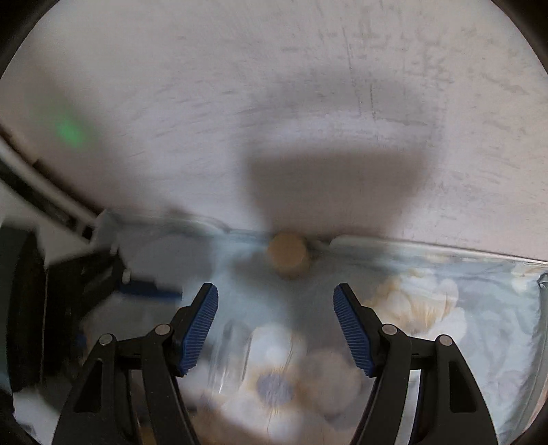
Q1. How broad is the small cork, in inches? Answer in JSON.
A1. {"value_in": 1.4}

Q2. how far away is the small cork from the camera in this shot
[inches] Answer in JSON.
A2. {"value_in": 6.8}

